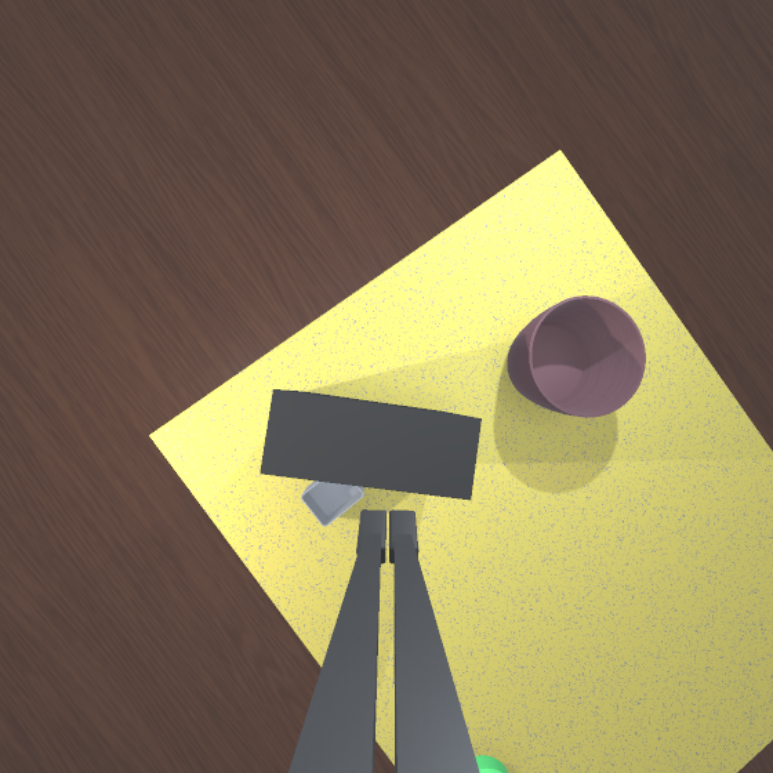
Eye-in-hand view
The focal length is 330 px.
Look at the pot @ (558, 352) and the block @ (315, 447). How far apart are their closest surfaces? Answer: 100 mm
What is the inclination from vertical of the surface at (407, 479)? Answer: 90 deg
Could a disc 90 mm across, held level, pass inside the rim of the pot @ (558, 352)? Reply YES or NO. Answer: YES
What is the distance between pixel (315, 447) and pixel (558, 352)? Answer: 392 mm
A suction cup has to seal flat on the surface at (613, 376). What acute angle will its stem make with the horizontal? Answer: 8 deg
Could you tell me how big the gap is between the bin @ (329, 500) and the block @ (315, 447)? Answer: 10 mm
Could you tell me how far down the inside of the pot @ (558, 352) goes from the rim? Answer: 93 mm
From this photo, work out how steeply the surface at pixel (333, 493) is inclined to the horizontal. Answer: 0 deg
